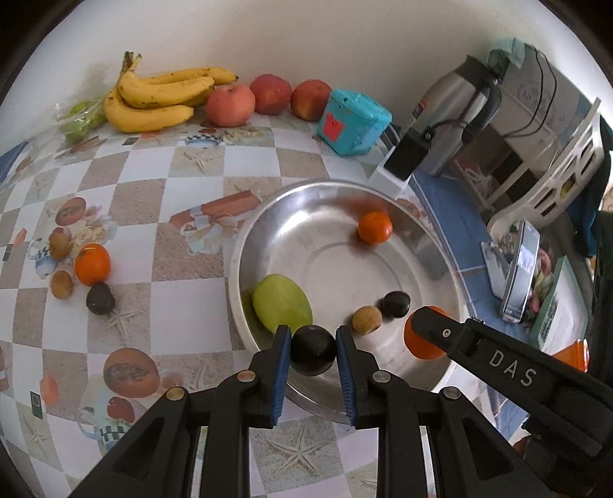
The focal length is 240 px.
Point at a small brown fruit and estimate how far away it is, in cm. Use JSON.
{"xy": [367, 320], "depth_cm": 19.0}
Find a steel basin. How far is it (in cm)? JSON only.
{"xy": [268, 230], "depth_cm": 20.2}
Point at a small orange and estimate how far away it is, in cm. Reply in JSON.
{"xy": [374, 227], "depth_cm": 23.2}
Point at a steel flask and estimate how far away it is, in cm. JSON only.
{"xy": [452, 115], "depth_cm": 30.1}
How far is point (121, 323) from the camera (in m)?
0.142
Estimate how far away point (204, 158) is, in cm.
23.8
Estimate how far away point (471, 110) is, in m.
0.266
